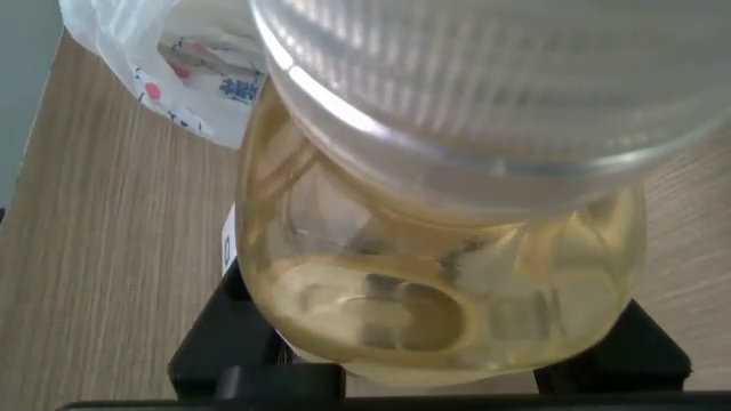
the spot at [46, 234] depth estimate = 9.0 inches.
the spot at [131, 85] depth estimate = 11.0 inches.
the spot at [191, 115] depth estimate = 11.2 inches.
